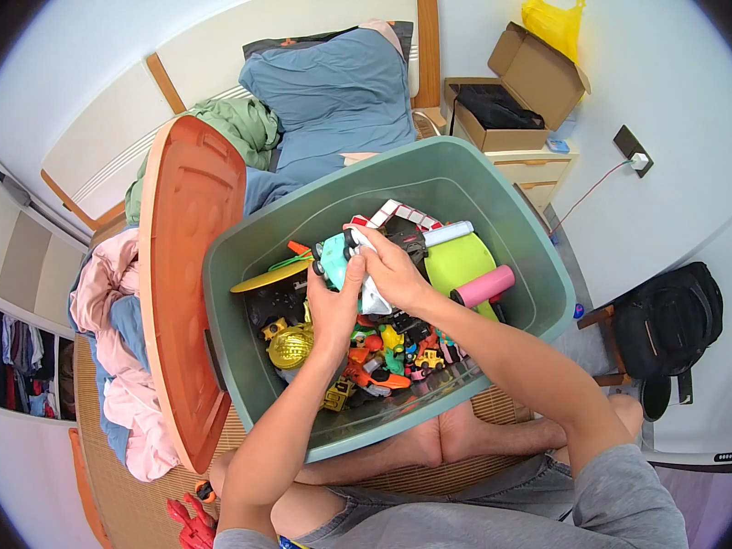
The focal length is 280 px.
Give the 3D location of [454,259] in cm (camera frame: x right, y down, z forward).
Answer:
(16.1, -2.9, 49.3)

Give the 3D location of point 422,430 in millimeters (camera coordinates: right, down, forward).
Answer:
(113, 310, 494)

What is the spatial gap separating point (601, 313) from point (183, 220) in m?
1.049

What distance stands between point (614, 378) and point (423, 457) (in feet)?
2.107

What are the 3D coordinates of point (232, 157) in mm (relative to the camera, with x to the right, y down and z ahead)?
(-256, -227, 466)

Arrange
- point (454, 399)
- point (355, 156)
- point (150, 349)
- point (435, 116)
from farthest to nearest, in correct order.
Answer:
point (435, 116) > point (355, 156) > point (454, 399) > point (150, 349)

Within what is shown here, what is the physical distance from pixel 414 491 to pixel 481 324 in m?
0.432

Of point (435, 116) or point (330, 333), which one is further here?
point (435, 116)

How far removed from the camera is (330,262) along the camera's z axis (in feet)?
1.101

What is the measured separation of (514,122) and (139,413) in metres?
1.368

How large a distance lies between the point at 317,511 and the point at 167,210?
1.714ft

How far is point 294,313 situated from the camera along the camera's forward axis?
0.492 metres

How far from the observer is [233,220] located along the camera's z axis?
1.760 feet

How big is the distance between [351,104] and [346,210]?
0.368 m

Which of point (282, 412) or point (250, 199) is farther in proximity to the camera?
point (250, 199)

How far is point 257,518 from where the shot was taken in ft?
0.696

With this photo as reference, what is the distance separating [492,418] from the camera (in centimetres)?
50.8

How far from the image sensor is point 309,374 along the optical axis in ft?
1.003

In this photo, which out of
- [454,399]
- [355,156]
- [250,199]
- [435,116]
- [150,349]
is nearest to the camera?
[150,349]

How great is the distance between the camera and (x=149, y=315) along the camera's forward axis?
0.716ft

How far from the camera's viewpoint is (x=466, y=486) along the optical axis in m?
0.416

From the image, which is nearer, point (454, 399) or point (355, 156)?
point (454, 399)

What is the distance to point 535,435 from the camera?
41.7cm
